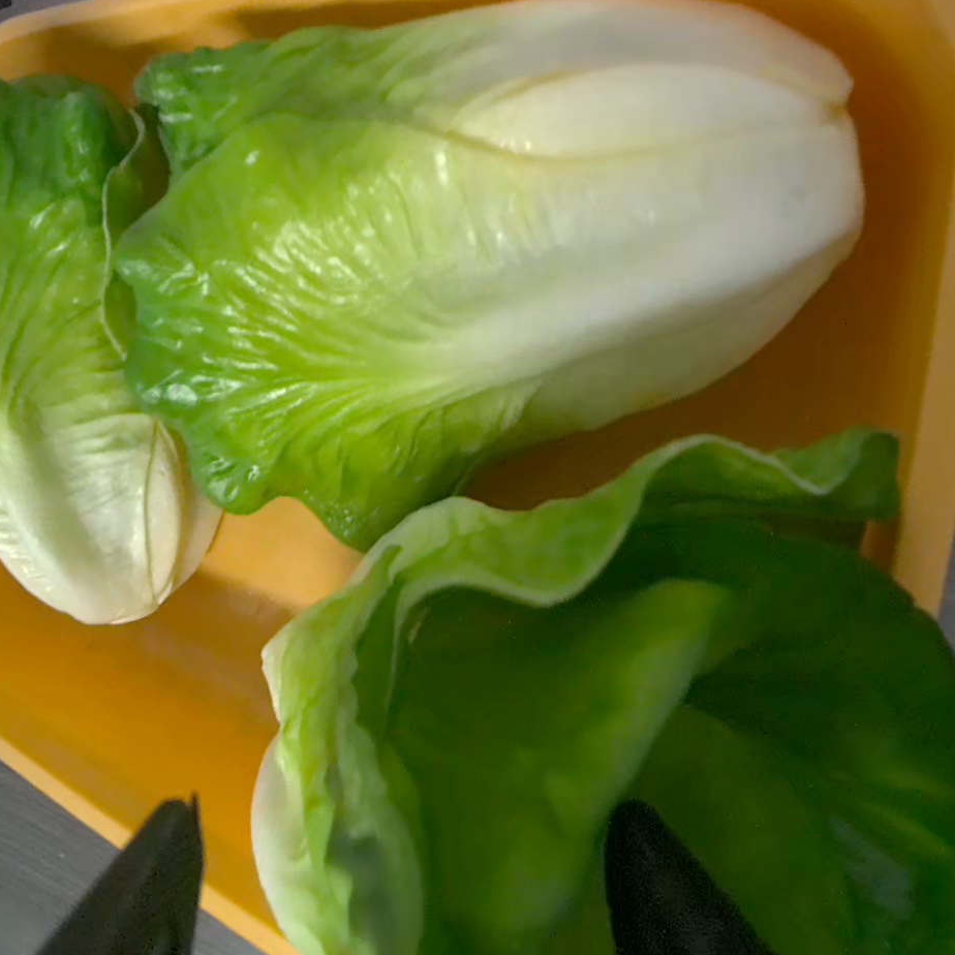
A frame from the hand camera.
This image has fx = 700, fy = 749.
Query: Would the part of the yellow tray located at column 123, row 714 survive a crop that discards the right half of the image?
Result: yes
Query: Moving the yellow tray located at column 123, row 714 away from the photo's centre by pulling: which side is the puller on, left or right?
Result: left
